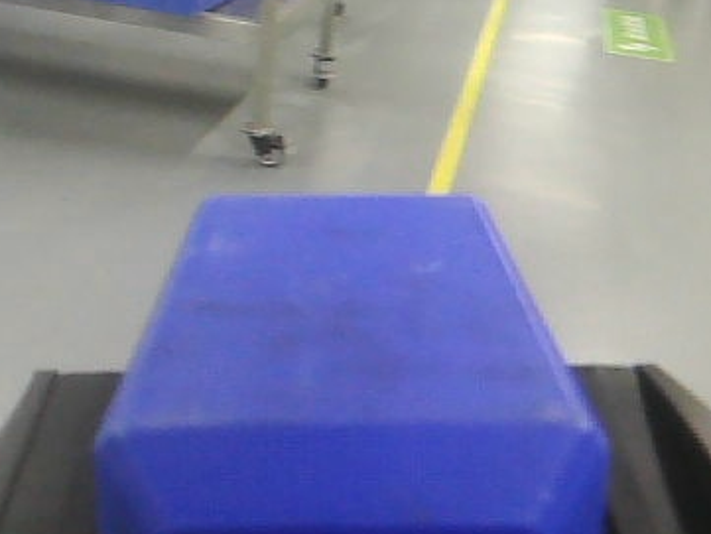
For this image, determine the depth of the spot at (x=217, y=276). Use cm.
Answer:
10.3
How far back from the lens is the spot at (x=524, y=306) (cm)?
Answer:
9.7
Tell me how far into the scene the spot at (x=625, y=215) sits, measured from the camera. Use cm.
Answer:
257.5
How far away does the spot at (x=501, y=397) sit from the point where this was shot (cm)?
Answer:
8.3
Camera-wise, the spot at (x=258, y=178) or the spot at (x=621, y=466), which is closer?
Answer:
spot at (x=621, y=466)
distance camera the spot at (x=325, y=466)
Use cm.
Answer:
7.8
